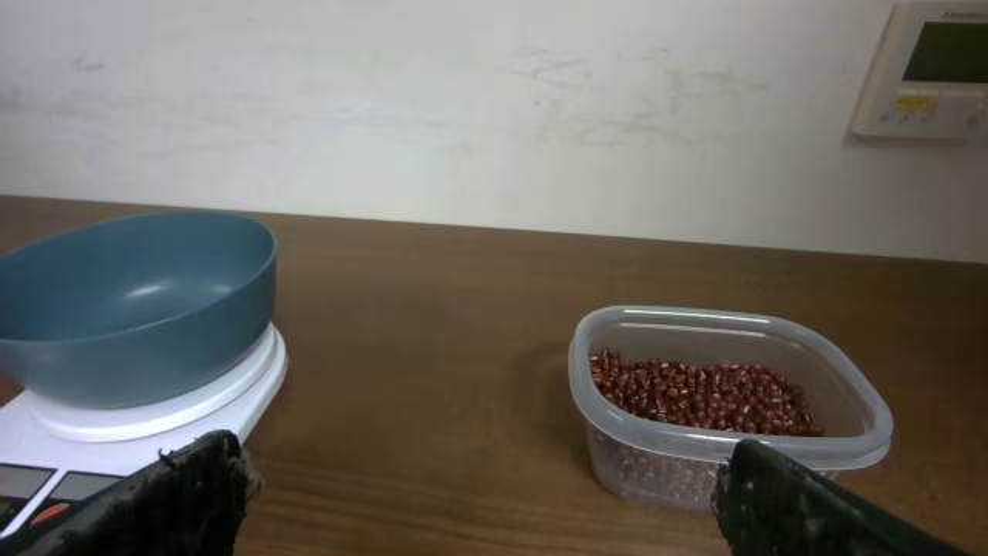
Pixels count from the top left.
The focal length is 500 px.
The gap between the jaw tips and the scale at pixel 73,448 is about 31 cm.
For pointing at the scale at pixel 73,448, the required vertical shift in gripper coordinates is down.
